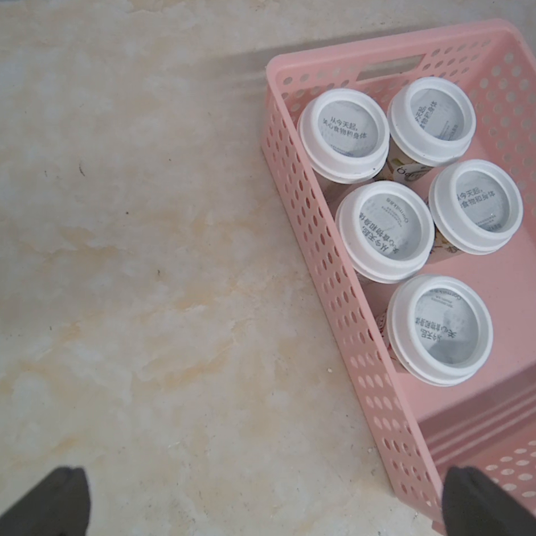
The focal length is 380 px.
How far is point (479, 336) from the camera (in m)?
0.257
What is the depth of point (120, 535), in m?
0.252
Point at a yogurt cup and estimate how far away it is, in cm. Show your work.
Position in the image: (383, 216)
Edge pixels: (369, 183), (406, 277)
Size in pixels = sqrt((406 - 369)**2 + (277 - 183)**2) = 101 px
Actual size ~ 6.7 cm
Depth = focal length * actual size / size in pixels = 380 * 6.7 / 101 = 25.2 cm
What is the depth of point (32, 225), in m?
0.301
